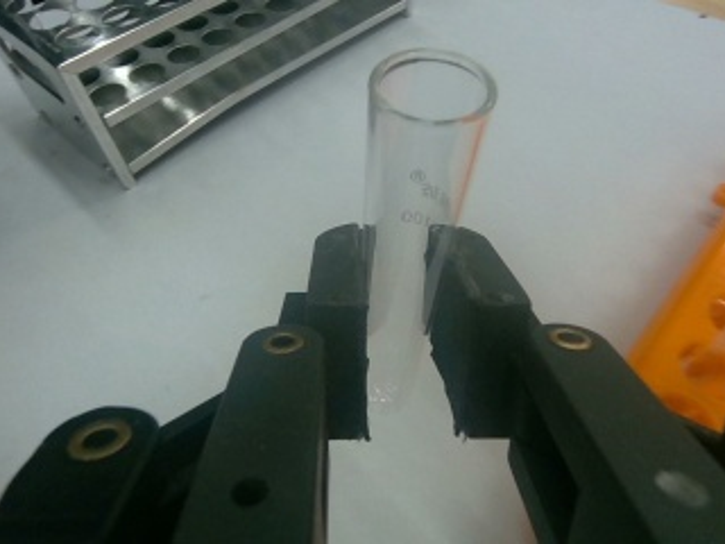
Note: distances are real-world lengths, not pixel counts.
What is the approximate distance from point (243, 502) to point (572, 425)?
0.129 feet

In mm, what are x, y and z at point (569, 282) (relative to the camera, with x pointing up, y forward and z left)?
(-5, 221, -93)

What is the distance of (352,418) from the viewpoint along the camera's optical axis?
3.22 inches

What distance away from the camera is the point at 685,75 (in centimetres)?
30.9

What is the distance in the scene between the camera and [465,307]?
81 millimetres

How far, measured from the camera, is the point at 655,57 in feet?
1.057

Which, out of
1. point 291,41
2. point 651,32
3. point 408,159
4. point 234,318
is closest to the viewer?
point 408,159

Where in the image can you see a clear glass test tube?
[427, 191]

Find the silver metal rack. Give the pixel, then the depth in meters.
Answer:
[177,60], 0.264 meters

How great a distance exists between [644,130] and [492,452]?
211mm

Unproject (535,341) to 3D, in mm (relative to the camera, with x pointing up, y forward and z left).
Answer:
(-10, 74, -26)

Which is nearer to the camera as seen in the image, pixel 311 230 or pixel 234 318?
pixel 234 318

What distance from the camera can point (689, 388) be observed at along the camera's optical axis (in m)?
0.140

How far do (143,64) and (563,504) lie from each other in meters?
0.273

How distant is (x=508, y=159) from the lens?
10.59 inches

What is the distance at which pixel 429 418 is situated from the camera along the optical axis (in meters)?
0.187

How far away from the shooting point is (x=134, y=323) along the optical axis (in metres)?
0.215

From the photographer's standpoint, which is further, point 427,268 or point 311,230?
point 311,230

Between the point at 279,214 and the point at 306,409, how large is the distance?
0.199 meters
